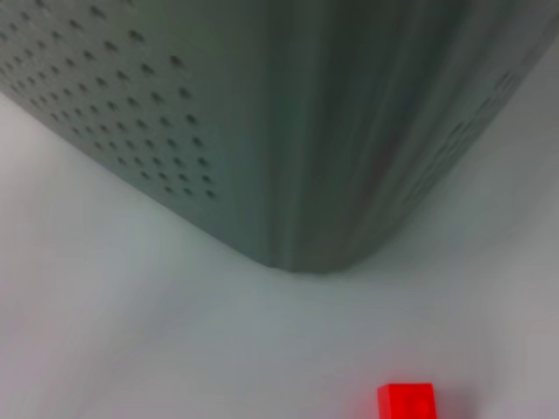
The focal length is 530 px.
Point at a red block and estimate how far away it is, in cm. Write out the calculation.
Pixel: (406, 404)
Edges: (377, 401), (434, 401)
Span in the image = 434 - 377 = 57 px
Physical span ≈ 2.1 cm
Distance = focal length * physical span / span in the image = 530 * 2.1 / 57 = 19.5 cm
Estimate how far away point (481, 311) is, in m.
0.214
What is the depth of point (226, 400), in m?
0.198
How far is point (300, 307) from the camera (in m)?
0.213
